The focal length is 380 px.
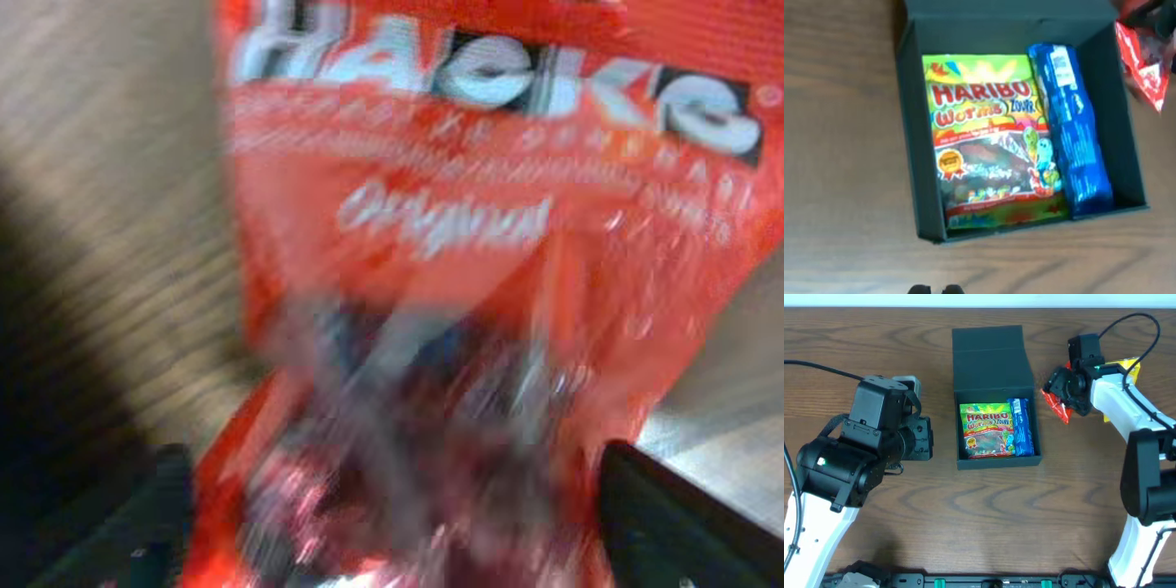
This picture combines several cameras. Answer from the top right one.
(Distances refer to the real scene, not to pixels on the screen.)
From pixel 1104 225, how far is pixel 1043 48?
0.202m

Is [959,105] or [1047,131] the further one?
[1047,131]

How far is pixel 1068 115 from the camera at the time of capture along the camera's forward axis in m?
0.375

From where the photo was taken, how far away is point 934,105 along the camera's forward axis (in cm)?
36.0

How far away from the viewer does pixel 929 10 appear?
31.0cm

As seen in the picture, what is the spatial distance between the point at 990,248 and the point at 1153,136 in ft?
0.804

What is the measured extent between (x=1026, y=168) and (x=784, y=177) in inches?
8.85

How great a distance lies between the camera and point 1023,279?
0.384m

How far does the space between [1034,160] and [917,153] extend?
0.116 m

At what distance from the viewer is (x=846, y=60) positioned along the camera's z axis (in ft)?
1.170

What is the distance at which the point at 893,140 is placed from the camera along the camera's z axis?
1.180ft

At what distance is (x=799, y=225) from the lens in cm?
31.5

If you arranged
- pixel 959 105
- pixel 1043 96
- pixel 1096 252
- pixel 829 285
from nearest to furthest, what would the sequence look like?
pixel 829 285, pixel 959 105, pixel 1043 96, pixel 1096 252

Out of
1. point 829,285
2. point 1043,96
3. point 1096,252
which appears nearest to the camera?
point 829,285

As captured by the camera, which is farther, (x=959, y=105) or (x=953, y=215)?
(x=959, y=105)

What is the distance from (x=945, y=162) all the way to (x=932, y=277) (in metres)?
0.111

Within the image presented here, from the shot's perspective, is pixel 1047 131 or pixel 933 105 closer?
pixel 933 105

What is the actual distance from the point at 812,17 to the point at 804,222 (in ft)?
0.640

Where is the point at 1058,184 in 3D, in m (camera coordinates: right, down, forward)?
(0.076, 0.037, 0.379)

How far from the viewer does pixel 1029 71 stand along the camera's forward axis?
413mm

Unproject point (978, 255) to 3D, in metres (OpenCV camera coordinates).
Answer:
(-0.002, 0.108, 0.372)

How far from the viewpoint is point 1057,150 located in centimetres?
38.2

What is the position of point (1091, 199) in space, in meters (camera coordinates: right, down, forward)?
(0.102, 0.050, 0.363)
